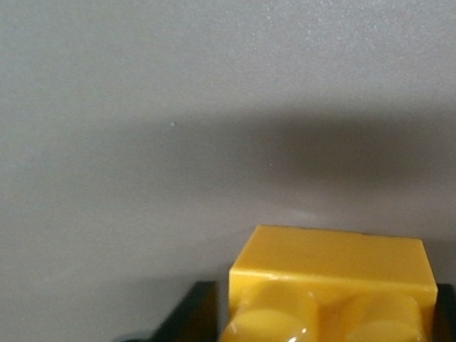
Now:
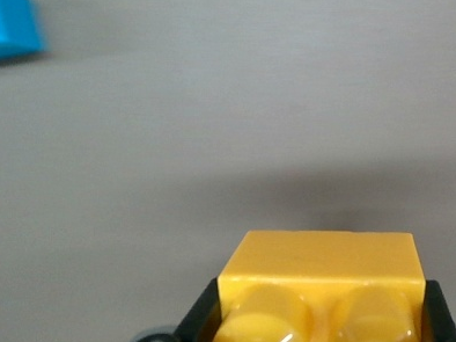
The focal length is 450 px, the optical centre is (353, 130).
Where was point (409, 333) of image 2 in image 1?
moved
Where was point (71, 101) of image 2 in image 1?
out of view
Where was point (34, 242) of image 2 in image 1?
[427, 210]
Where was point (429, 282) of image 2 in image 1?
on the gripper
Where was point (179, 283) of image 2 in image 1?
out of view
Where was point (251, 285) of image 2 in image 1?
moved
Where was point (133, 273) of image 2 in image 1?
out of view
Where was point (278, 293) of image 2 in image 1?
moved
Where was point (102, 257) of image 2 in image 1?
out of view
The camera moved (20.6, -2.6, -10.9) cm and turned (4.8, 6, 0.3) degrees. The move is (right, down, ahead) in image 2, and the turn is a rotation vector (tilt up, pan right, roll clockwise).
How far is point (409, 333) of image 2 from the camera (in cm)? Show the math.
Match in image 1: it moved, so can't triangulate
Estimated depth ≈ 12.2 cm
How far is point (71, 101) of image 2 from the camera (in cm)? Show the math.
Match in image 1: out of view, so can't triangulate
Estimated depth ≈ 26.9 cm
